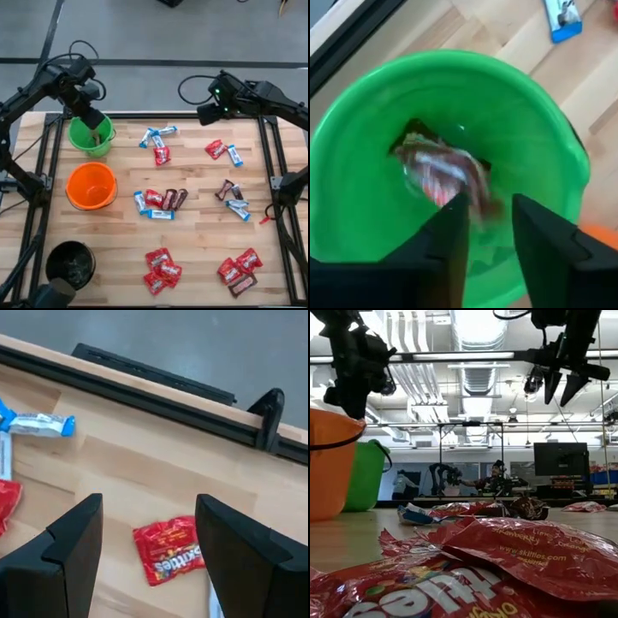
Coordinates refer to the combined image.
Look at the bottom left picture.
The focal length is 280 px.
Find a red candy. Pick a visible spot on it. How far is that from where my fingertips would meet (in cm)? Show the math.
Where the fingertips would meet: pixel (157, 510), depth ≈ 10.9 cm
Red candy: pixel (169, 549), depth ≈ 31.3 cm
Forward = object depth − fingertip depth = 31.3 − 10.9 = 20.4 cm
Right of the fingertips ≈ 3.4 cm
Down from the fingertips ≈ 7.9 cm
Straight-line distance = √(forward² + right² + down²) = √(20.4² + 3.4² + 7.9²) = 22.1 cm
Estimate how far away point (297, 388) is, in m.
1.222
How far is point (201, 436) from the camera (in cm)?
34.8
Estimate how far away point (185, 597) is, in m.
0.316
